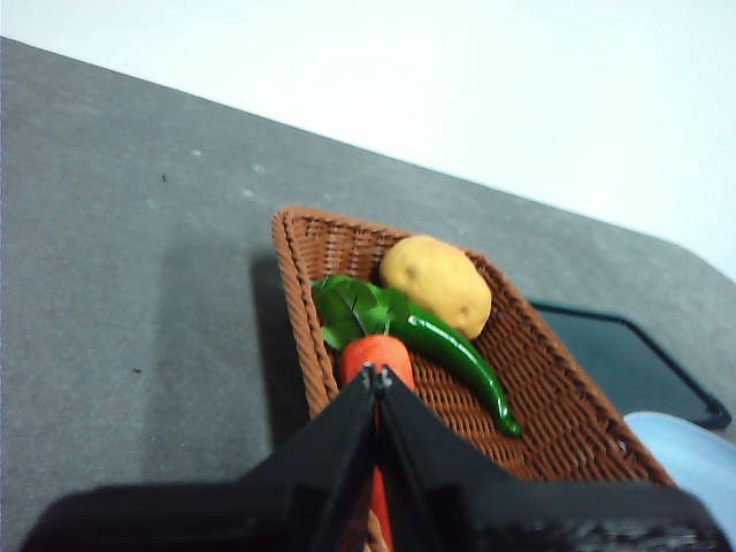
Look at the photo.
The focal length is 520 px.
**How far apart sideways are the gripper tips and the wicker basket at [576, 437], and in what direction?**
Right 12.1cm

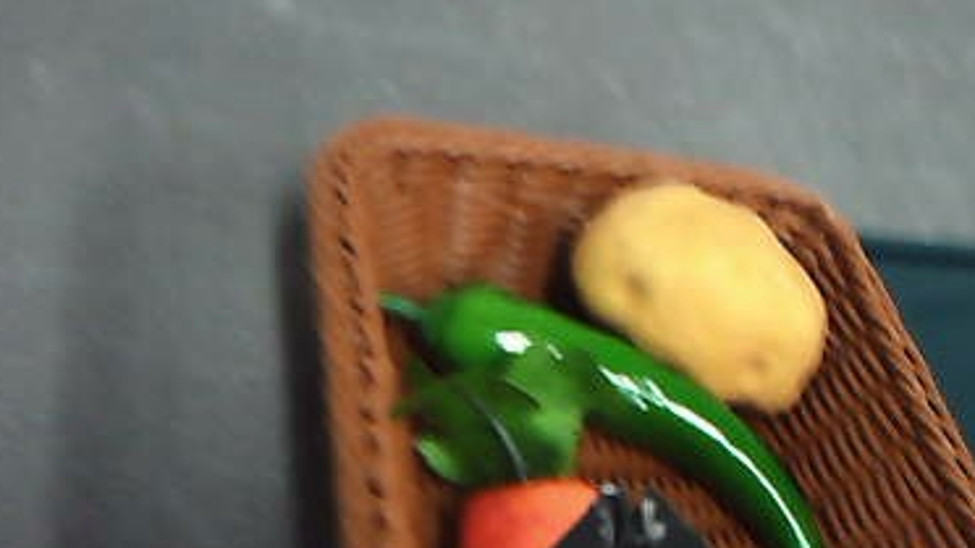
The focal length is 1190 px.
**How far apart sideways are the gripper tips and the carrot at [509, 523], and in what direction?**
Left 3.1cm

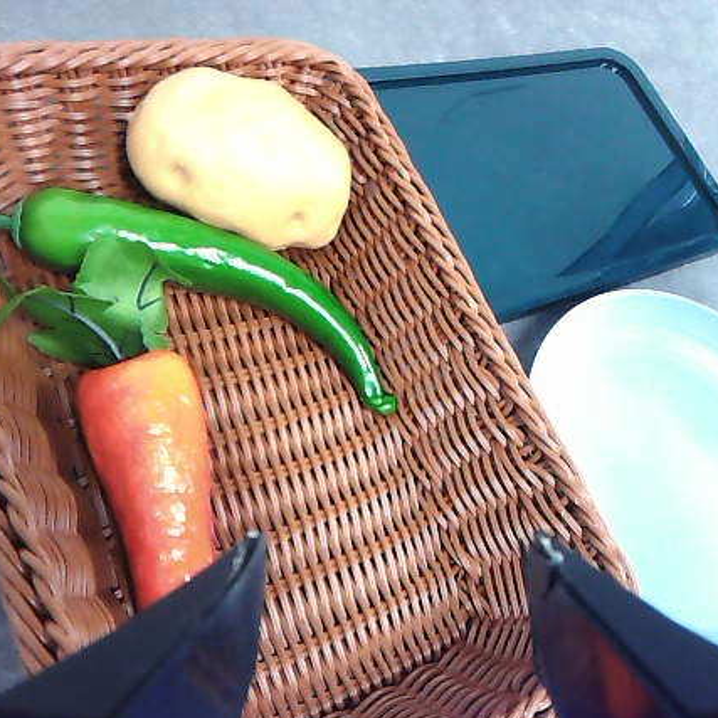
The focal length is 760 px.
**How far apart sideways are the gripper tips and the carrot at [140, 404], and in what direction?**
Left 8.6cm

